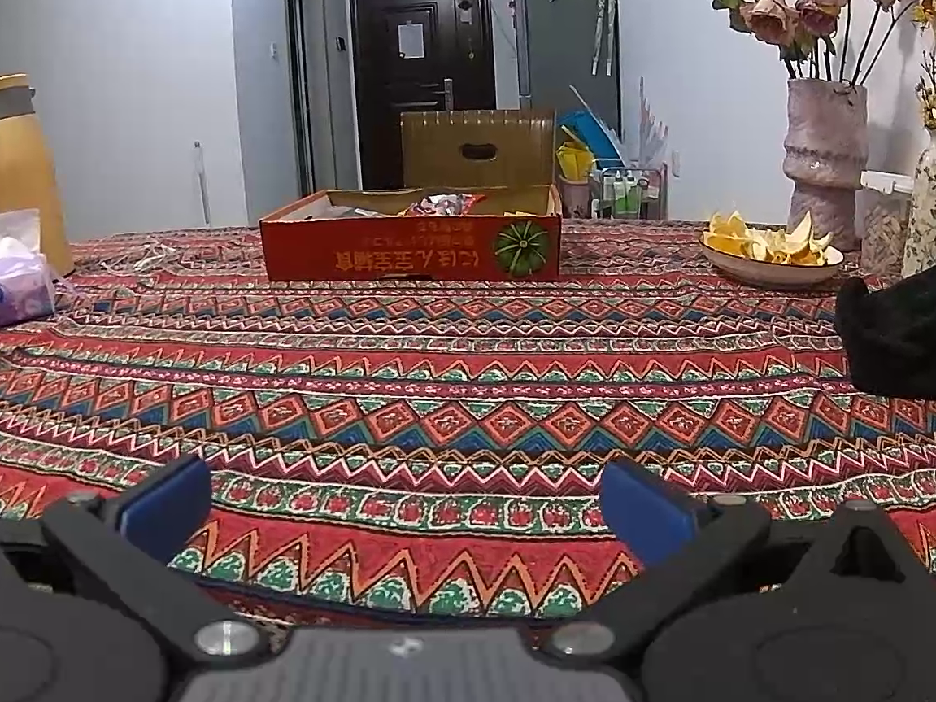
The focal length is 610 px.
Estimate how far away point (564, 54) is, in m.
2.985
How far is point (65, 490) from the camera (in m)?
0.296
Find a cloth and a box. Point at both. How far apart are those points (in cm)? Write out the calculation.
Cloth: pixel (927, 354), depth ≈ 30.4 cm
Box: pixel (308, 243), depth ≈ 64.9 cm
Difference in the image plane ≈ 48.1 cm
Depth difference = 64.9 - 30.4 = 34.5 cm
Straight-line distance = sqrt(difference in the image plane^2 + depth difference^2) = sqrt(48.1^2 + 34.5^2) = 59.2 cm
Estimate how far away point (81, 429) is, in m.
0.366
